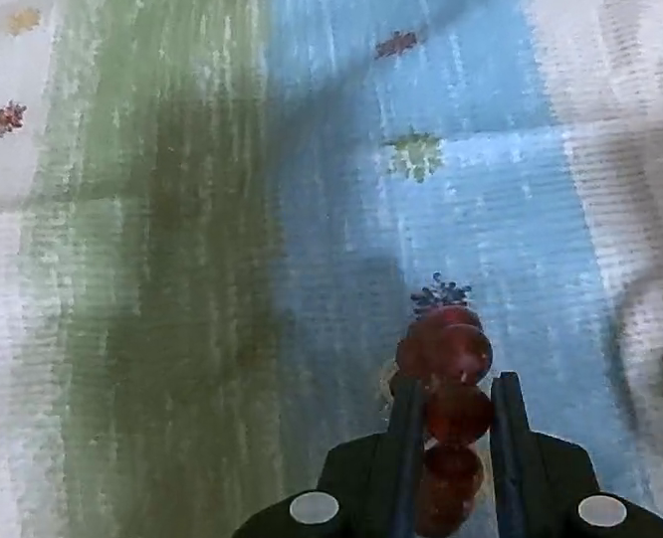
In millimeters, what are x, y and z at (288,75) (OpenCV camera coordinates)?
(-20, -81, 251)

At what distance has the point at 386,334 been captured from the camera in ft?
0.684

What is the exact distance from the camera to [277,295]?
8.50 inches

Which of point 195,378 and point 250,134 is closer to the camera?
point 195,378

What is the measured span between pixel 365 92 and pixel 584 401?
146mm

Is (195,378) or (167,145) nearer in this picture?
(195,378)

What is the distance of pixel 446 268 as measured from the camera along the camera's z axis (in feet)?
0.702

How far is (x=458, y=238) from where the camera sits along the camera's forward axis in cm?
21.7

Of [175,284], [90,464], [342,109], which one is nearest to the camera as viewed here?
[90,464]

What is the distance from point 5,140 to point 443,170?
0.198 meters

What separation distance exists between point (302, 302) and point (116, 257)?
7.5cm

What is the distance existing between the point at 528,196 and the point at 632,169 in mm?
46

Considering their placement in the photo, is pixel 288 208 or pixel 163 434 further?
pixel 288 208

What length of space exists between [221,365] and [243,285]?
30mm

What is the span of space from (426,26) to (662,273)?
14.6cm

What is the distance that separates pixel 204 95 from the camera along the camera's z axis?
9.88 inches

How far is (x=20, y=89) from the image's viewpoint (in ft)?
0.861

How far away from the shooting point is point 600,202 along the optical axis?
215 mm

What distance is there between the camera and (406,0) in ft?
0.860

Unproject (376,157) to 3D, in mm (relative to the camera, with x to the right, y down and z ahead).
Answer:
(17, -42, 231)

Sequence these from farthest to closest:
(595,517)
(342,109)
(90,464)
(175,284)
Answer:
1. (342,109)
2. (175,284)
3. (90,464)
4. (595,517)

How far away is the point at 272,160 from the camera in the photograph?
23.6cm

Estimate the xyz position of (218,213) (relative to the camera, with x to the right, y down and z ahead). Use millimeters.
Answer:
(-43, -21, 230)
